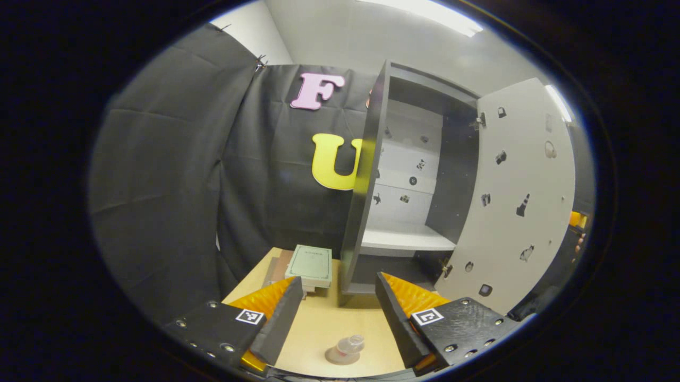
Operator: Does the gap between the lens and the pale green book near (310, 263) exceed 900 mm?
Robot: Nope.
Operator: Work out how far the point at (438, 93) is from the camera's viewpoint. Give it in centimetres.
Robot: About 43.6 cm.
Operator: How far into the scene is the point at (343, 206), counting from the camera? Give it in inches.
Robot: About 36.8 in.
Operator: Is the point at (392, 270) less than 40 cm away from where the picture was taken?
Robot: Nope.
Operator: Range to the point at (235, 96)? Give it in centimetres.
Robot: About 75.1 cm.
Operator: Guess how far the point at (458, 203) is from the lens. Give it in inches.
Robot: About 21.0 in.
